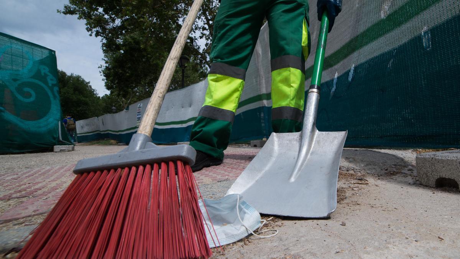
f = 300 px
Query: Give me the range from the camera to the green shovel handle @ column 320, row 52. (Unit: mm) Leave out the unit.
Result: 1027
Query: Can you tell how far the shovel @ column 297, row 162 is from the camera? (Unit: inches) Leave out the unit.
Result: 31.2
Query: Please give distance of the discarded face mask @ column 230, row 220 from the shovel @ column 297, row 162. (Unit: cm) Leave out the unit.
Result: 29.2
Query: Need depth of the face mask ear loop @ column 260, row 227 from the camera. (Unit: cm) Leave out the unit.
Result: 58.1
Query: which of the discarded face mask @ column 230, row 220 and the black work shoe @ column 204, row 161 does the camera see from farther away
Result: black work shoe
